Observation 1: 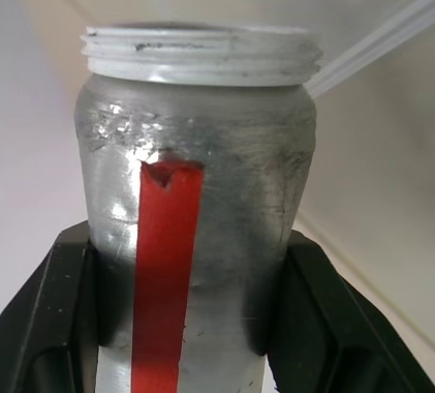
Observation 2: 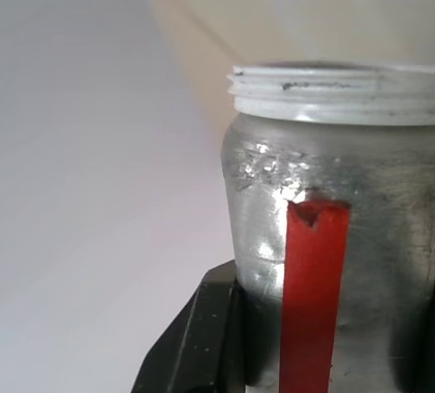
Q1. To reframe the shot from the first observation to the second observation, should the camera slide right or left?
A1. left

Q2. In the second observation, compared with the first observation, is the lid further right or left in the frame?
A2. right

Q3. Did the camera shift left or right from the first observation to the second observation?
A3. left

